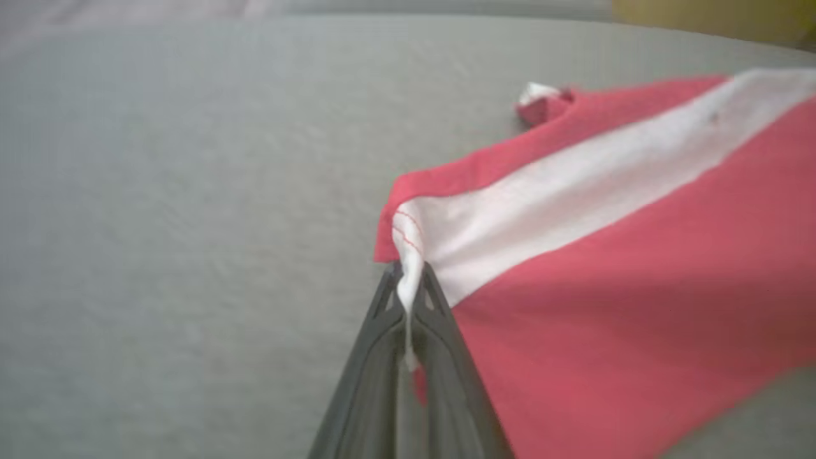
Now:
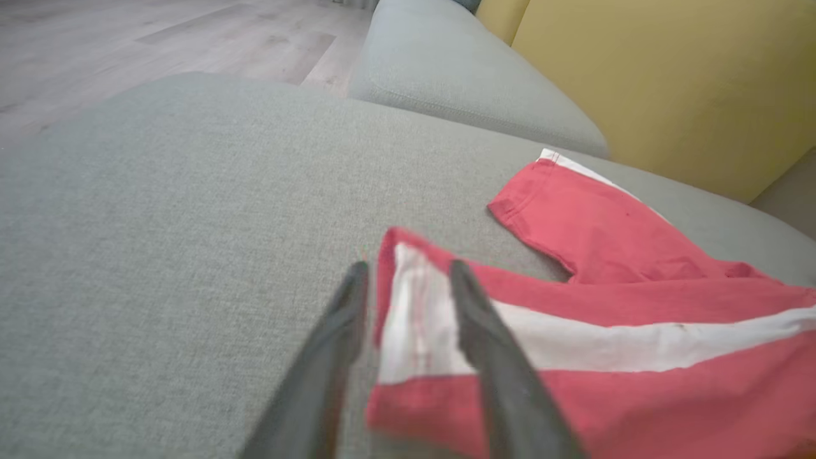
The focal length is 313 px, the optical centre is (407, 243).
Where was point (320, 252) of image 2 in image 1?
[176, 288]
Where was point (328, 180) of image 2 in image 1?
[197, 158]
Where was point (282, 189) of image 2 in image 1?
[125, 193]
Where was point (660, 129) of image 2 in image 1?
out of view
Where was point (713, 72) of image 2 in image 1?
out of view
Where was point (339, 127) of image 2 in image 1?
[225, 69]
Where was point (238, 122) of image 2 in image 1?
[83, 103]
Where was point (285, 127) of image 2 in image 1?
[146, 92]
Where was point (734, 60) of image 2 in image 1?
out of view
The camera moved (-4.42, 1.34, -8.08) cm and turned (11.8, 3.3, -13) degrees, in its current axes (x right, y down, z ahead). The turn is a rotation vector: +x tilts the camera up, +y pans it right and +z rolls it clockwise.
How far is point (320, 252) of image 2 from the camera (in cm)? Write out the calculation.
In image 1: (176, 288)
Lens distortion: small
Corrected for the turn = (176, 288) rotated by (-11.8, -3.3, 13) degrees = (126, 299)
Disparity in x = 126 - 320 = -194 px
Pixels from centre = 126 - 407 = -281 px
Depth = (focal length · move right - pixels from centre · move ahead) / disparity = (313 · (-4.42) - (-281) · (-8.08)) / (-194) = (-1383.46 - 2270.48) / (-194) = -3653.94 / (-194) = 18.8 cm
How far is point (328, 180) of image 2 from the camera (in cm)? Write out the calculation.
In image 1: (197, 158)
Lens distortion: small
Corrected for the turn = (197, 158) rotated by (-11.8, -3.3, 13) degrees = (199, 176)
Disparity in x = 199 - 328 = -129 px
Pixels from centre = 199 - 407 = -208 px
Depth = (focal length · move right - pixels from centre · move ahead) / disparity = (313 · (-4.42) - (-208) · (-8.08)) / (-129) = (-1383.46 - 1680.64) / (-129) = -3064.1 / (-129) = 23.8 cm
